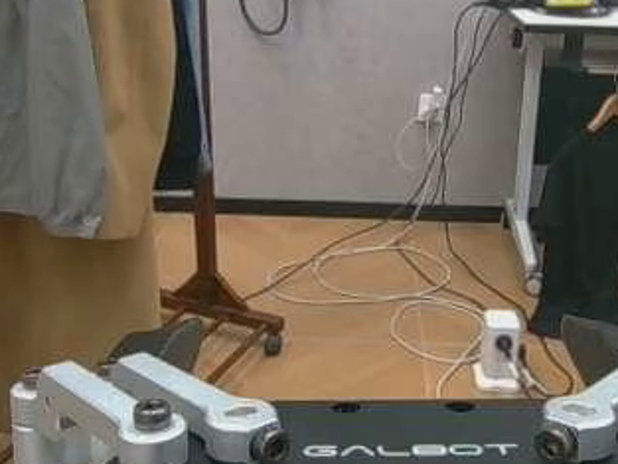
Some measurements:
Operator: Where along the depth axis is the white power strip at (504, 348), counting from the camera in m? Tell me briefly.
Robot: From the viewpoint of this photo, the white power strip at (504, 348) is 1.66 metres away.
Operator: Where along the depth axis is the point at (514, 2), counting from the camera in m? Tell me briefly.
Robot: From the viewpoint of this photo, the point at (514, 2) is 2.01 metres away.
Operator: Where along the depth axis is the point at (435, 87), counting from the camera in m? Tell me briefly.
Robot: From the viewpoint of this photo, the point at (435, 87) is 2.36 metres away.
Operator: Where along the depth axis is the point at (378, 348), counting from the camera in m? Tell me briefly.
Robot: From the viewpoint of this photo, the point at (378, 348) is 1.82 metres away.
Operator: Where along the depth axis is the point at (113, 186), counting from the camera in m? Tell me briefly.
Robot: From the viewpoint of this photo, the point at (113, 186) is 1.00 metres away.
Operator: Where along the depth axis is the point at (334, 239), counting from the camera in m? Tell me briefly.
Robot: From the viewpoint of this photo, the point at (334, 239) is 2.40 metres away.
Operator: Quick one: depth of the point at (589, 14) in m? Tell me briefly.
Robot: The estimated depth of the point at (589, 14) from the camera is 1.90 metres.
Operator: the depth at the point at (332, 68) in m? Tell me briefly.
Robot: The point at (332, 68) has a depth from the camera of 2.37 metres.
